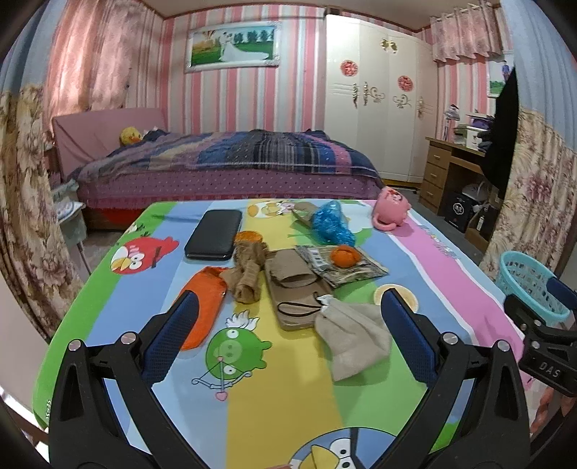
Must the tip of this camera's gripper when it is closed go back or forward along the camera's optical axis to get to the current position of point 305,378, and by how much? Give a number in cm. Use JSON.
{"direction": "forward", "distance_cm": 4.4}

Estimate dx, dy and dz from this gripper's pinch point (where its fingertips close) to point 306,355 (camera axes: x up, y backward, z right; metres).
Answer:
(-0.091, -0.068, 0.019)

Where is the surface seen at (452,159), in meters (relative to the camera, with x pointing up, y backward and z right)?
(0.642, -1.567, 1.505)

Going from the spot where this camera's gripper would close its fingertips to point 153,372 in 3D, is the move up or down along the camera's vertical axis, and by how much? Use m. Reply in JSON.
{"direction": "down", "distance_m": 0.017}

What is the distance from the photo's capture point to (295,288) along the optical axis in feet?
0.923

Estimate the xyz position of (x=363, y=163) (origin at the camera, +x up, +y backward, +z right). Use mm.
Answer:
(368, -1159, 417)

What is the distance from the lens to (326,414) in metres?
0.140

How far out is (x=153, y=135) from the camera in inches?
82.01

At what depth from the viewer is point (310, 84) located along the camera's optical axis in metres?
2.566

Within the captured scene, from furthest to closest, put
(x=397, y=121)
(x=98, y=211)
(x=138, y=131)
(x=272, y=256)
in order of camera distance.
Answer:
(x=397, y=121) > (x=138, y=131) > (x=98, y=211) > (x=272, y=256)

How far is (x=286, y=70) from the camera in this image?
245.7 cm

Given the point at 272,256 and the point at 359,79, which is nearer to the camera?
the point at 272,256

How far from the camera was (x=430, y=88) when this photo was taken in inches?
80.29

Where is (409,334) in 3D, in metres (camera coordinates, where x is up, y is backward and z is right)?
(-0.045, -0.077, 0.051)

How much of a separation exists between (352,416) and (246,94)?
3.214 m

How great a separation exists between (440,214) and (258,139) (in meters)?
1.826

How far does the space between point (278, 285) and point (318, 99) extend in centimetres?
305.4

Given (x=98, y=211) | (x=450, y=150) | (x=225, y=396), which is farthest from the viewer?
(x=450, y=150)

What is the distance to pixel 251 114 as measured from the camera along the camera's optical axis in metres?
2.728

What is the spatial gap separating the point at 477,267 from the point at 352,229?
281 millimetres

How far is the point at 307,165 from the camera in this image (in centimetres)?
112.8

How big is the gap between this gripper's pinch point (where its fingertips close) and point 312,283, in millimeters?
168

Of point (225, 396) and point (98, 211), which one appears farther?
point (98, 211)

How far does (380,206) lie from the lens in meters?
0.441

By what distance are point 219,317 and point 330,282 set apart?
0.460 ft

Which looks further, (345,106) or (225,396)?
(345,106)

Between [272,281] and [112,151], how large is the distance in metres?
2.259
